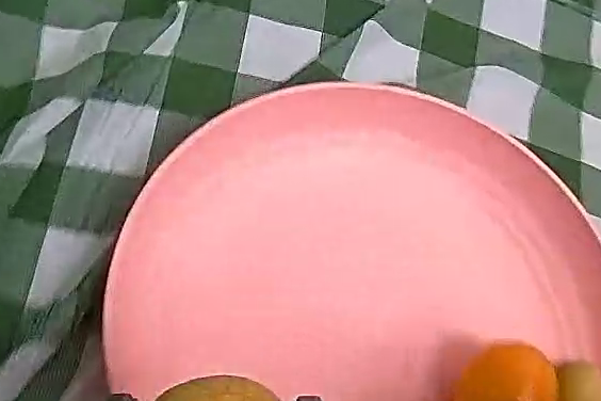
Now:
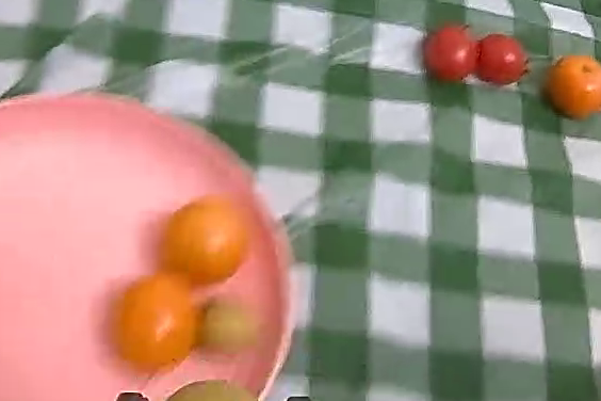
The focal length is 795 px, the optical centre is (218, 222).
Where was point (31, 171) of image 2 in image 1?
[346, 176]
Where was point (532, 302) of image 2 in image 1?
out of view
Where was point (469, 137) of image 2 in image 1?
out of view
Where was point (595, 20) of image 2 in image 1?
out of view
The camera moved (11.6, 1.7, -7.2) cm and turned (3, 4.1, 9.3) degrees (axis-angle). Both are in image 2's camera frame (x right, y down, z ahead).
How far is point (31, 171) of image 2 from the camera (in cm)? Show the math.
In image 1: (346, 176)
Lens distortion: small
Corrected for the turn = (346, 176) rotated by (-3, -4.1, -9.3) degrees = (283, 202)
Shift in x = 283 - 31 = 252 px
Pixels from centre = 283 - 218 = 65 px
Depth = (focal length * move right - pixels from centre * move ahead) / shift = (795 * 11.6 - 65 * (-7.2)) / 252 = (9222 - (-468)) / 252 = 9690 / 252 = 38.5 cm
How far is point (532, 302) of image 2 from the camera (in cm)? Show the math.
In image 1: out of view, so can't triangulate
Estimated depth ~ 38.5 cm
